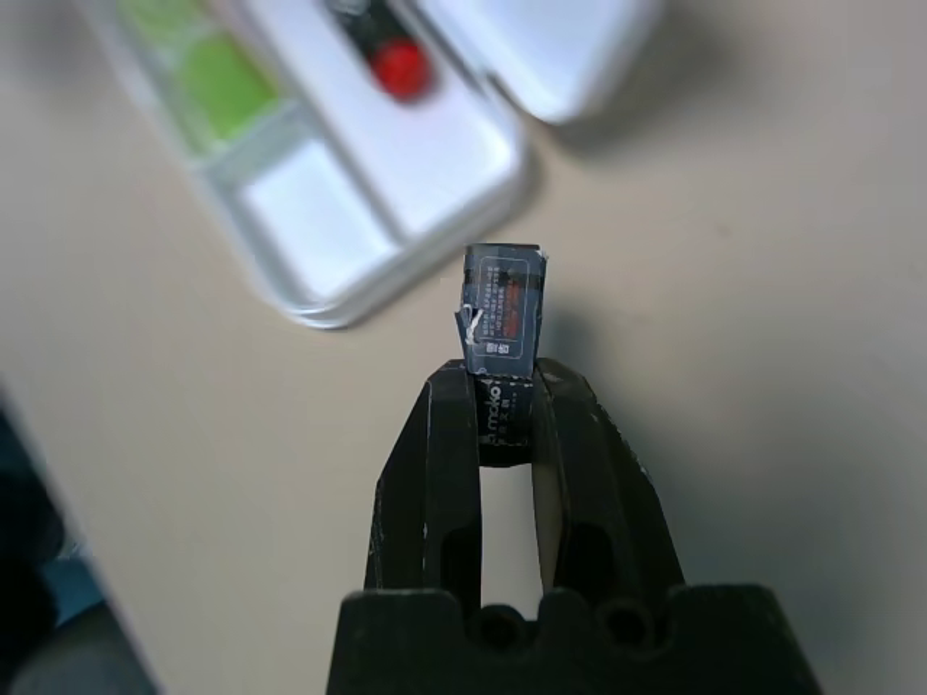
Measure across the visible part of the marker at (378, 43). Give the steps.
Actual size ≈ 1.5 cm
Edges: (363, 54), (405, 26)
Size in pixels = √((405 − 363)² + (54 − 26)²) = 50 px
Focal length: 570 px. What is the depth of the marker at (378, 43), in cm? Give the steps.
Distance from the camera = focal length × actual size / size in pixels = 570 × 1.5 / 50 = 17.1 cm
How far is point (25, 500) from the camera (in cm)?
36.3
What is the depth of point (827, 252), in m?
0.150
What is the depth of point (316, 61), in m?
0.179
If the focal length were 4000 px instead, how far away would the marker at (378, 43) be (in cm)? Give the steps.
Distance from the camera = focal length × actual size / size in pixels = 4000 × 1.5 / 50 = 120.0 cm
